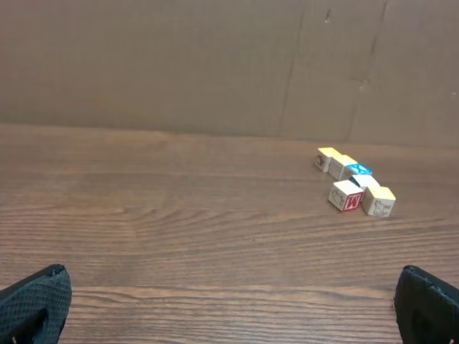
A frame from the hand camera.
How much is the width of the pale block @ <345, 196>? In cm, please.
4.5 cm.

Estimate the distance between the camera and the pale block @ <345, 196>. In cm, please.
41.8 cm.

